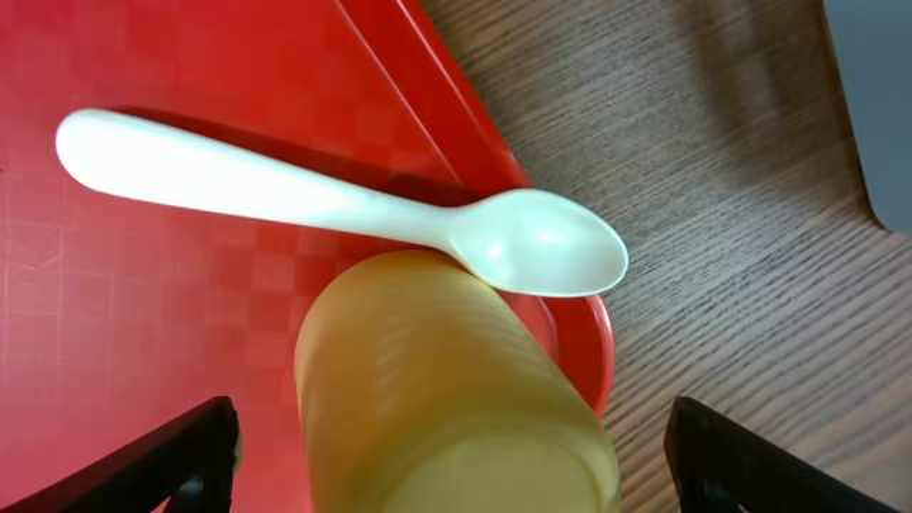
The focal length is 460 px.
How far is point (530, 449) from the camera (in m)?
0.08
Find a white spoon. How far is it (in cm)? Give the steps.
Location: (523, 237)
Edges: (59, 155), (628, 260)
Size in pixels = sqrt((628 - 59)^2 + (260 - 155)^2) = 579 px
Actual size ≈ 17.0 cm
Depth = focal length * actual size / size in pixels = 460 * 17.0 / 579 = 13.5 cm
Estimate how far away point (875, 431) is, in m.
0.23
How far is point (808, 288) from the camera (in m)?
0.20
